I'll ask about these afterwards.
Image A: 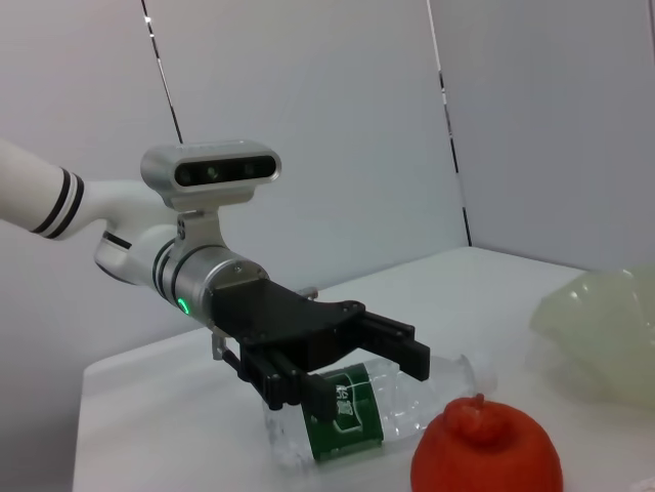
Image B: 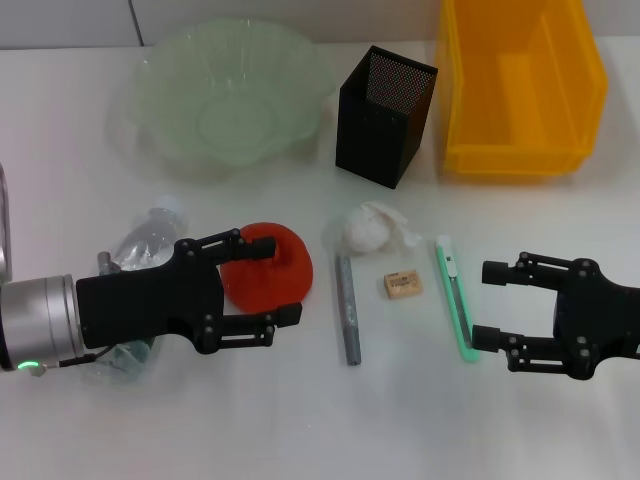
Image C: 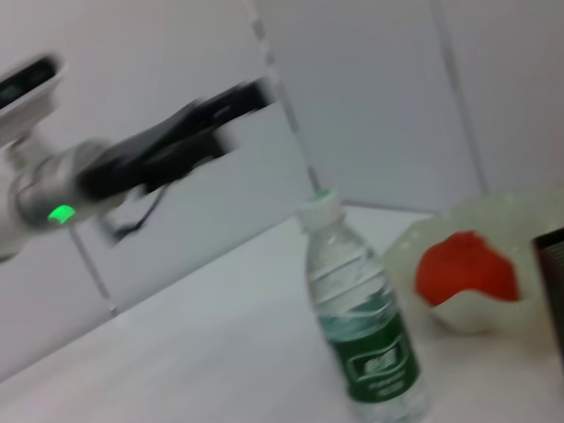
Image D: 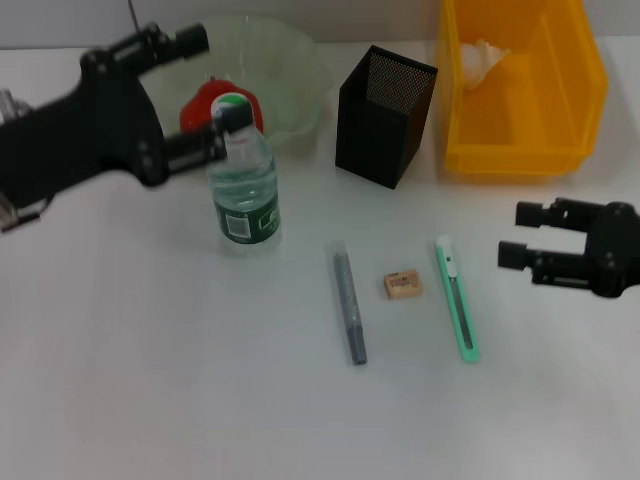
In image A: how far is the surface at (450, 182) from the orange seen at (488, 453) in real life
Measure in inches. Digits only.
26.8
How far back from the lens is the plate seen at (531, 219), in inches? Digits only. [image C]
22.0
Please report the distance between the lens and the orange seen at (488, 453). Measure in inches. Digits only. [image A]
13.8
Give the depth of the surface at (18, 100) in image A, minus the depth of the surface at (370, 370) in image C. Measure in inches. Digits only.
14.8
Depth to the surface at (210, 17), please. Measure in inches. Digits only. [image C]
35.1
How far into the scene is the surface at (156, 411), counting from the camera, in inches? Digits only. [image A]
25.1
